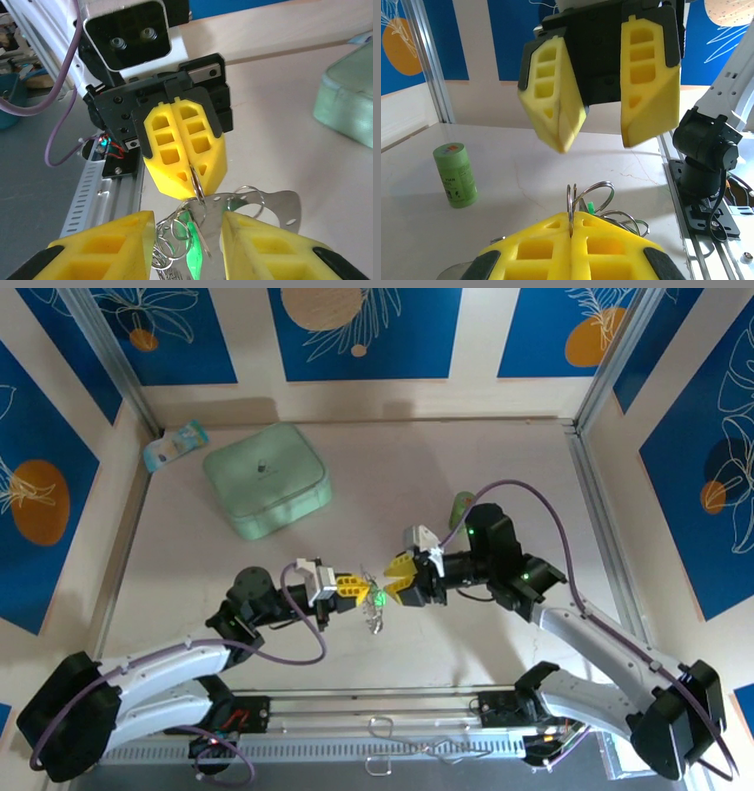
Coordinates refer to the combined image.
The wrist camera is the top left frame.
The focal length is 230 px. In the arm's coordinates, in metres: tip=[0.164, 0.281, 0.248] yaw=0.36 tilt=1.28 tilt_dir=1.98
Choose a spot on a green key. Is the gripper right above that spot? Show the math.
Green key: at (197, 248)
Where the gripper would land: (200, 259)
Error right in the image: about -0.001 m
Error up in the image: about 0.005 m
Image right, in the arm's axes = (cos(yaw), sin(yaw)) = (cos(0.36), sin(0.36)) = (0.936, 0.352)
Image up, in the arm's axes = (-sin(yaw), cos(yaw)) = (-0.352, 0.936)
Move = error right * image right + error up * image up = -0.001 * (0.936, 0.352) + 0.005 * (-0.352, 0.936) = (-0.003, 0.004) m
Goal = tip + move = (0.164, 0.281) + (-0.003, 0.004) = (0.161, 0.285) m
Distance to move = sqrt((-0.003)^2 + 0.004^2) = 0.005 m
Lined up (within 0.02 m)? 0.005 < 0.02, so yes
